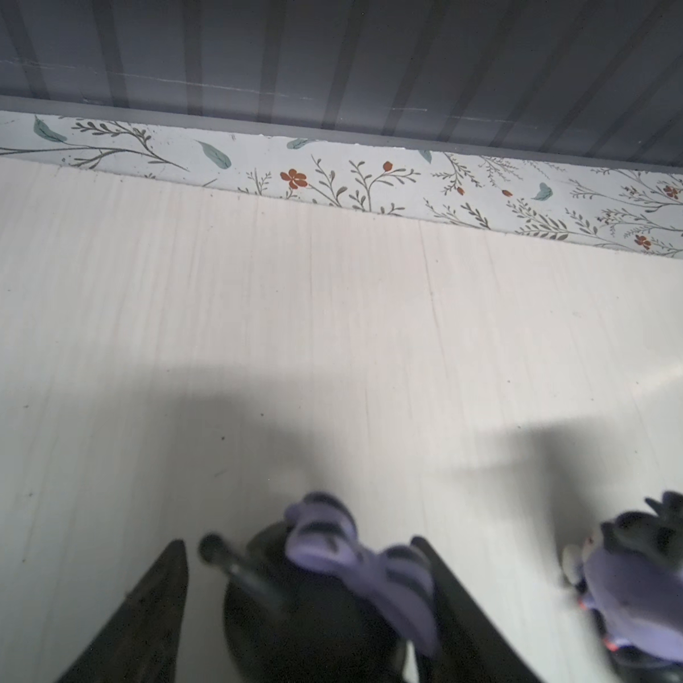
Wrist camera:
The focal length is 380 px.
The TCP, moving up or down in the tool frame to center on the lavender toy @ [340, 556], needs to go 2.7 centimeters up.
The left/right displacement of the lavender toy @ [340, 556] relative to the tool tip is 0.8 centimeters to the right.
